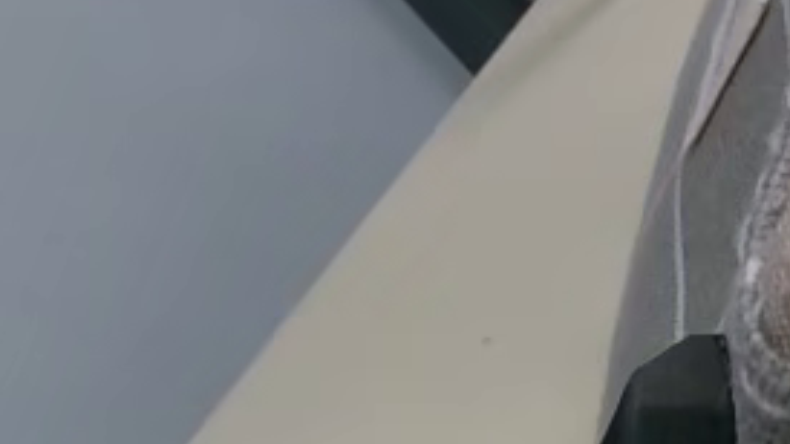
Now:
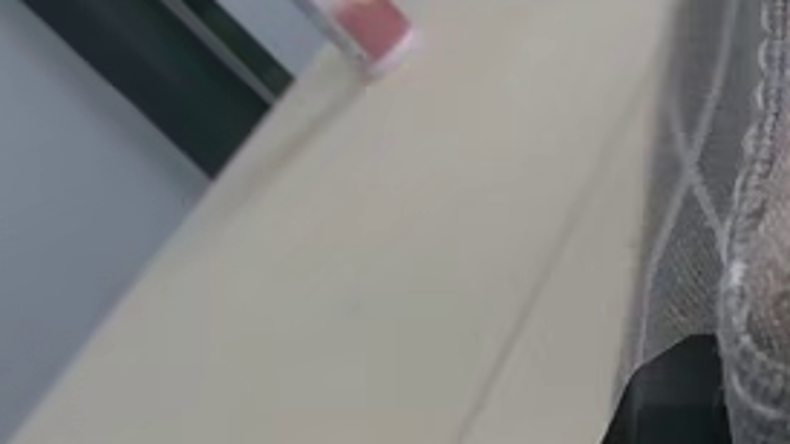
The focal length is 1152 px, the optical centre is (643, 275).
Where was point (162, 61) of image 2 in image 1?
out of view
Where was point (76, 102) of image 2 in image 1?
out of view
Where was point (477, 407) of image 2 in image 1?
out of view
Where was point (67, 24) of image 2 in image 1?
out of view
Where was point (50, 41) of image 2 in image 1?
out of view
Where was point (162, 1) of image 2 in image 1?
out of view
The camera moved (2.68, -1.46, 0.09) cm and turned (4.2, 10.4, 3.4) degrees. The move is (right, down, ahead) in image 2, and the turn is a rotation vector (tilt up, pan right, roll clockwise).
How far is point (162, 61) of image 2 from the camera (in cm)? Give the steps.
In image 1: out of view, so can't triangulate
Estimated depth ≈ 94.5 cm
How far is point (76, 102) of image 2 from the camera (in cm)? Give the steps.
In image 1: out of view, so can't triangulate
Estimated depth ≈ 94.9 cm
